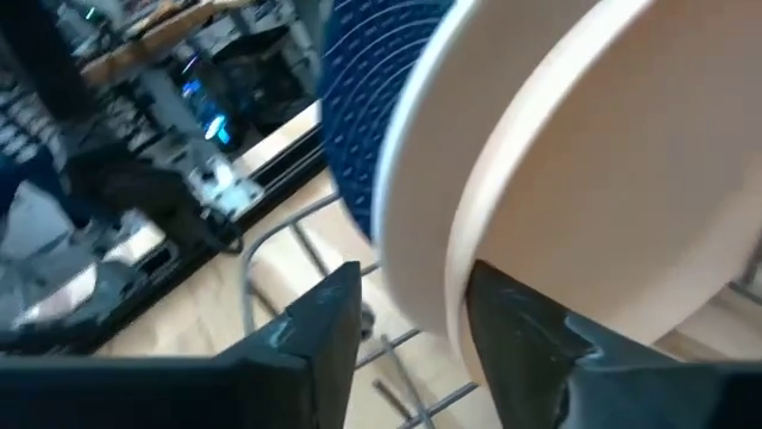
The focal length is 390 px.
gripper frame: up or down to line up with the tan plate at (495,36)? up
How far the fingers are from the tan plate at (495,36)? 6.6 centimetres
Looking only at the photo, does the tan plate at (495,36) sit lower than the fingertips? no
